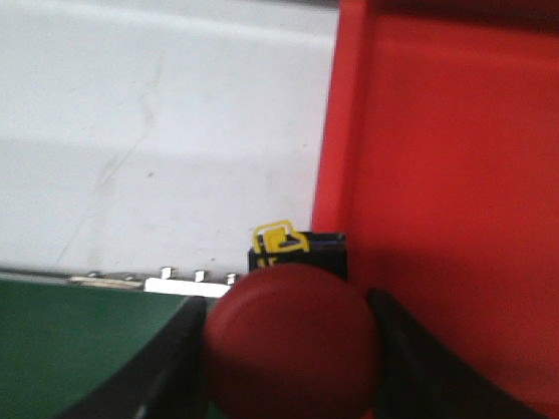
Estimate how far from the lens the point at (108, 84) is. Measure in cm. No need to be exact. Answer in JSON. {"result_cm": 29}
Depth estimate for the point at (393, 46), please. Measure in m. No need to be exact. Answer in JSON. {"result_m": 0.29}
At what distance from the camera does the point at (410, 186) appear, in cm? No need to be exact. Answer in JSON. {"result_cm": 28}
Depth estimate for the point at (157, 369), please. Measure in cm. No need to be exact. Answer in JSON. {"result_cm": 8}
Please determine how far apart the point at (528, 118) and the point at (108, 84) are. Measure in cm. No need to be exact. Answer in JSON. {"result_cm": 24}
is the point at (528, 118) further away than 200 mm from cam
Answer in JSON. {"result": true}
